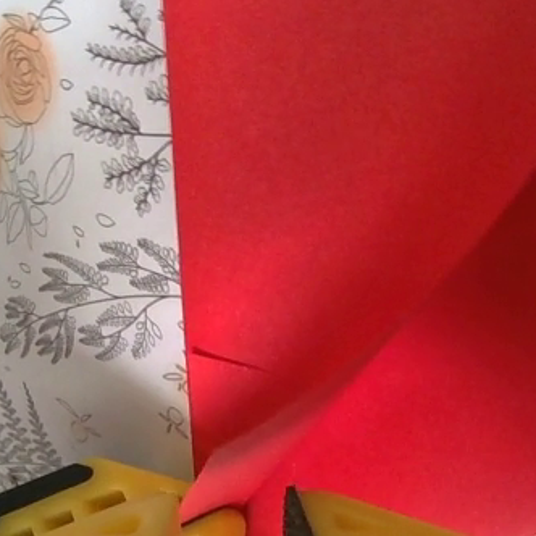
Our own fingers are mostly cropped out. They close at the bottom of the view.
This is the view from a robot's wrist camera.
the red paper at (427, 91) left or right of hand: Right.
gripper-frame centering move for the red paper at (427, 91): Right by 33 mm, then up by 56 mm.
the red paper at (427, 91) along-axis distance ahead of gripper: 40 mm.
